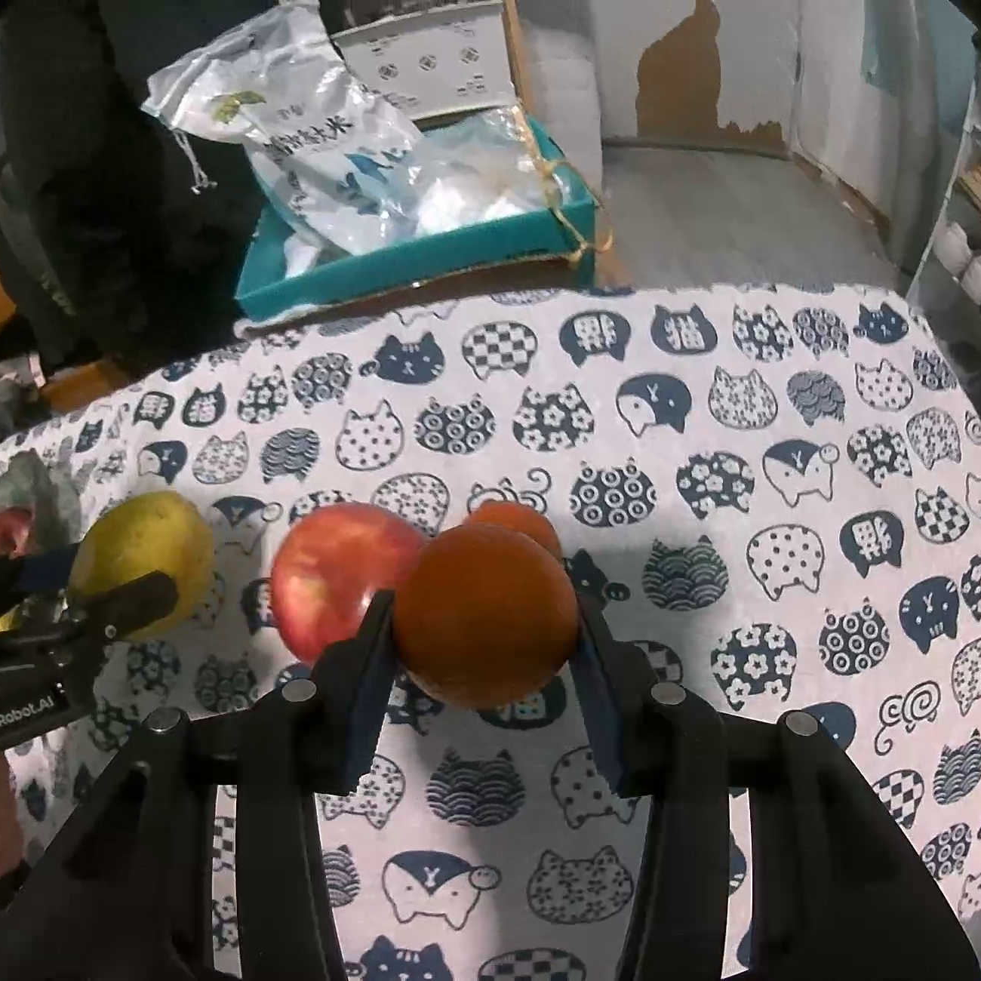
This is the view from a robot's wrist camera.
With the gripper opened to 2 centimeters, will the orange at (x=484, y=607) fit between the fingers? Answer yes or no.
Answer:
No.
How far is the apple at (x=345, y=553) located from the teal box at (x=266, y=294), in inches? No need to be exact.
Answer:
Approximately 13 inches.
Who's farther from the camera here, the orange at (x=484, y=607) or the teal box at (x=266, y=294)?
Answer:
The teal box.
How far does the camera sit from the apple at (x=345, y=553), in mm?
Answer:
Approximately 156 millimeters.
